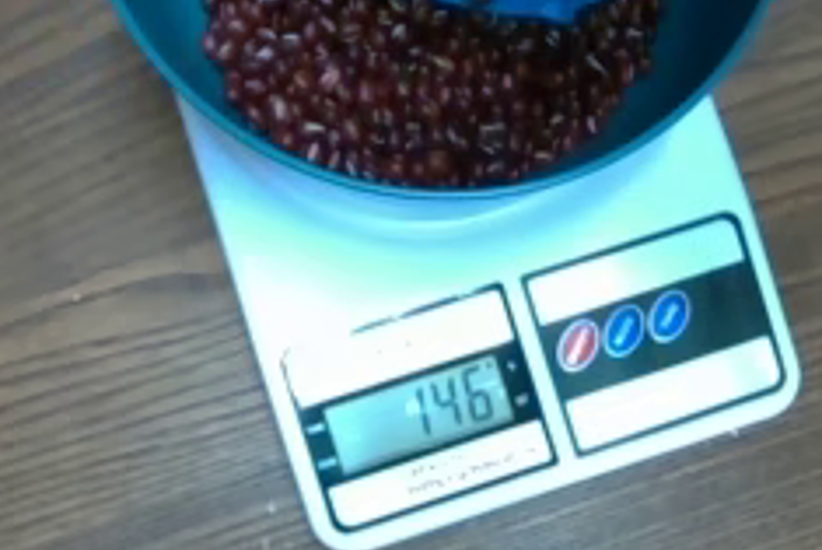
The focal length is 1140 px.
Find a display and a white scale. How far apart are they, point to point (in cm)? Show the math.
Display: at (442, 404), depth ≈ 33.4 cm
White scale: at (519, 341), depth ≈ 33.6 cm
Offset in the image plane ≈ 2.9 cm
Depth offset = 33.6 - 33.4 = 0.2 cm
Straight-line distance = √(offset in the image plane² + depth offset²) = √(2.9² + 0.2²) = 2.9 cm
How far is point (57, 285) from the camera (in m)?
0.35
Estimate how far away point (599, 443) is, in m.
0.34
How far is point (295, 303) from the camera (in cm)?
33.2
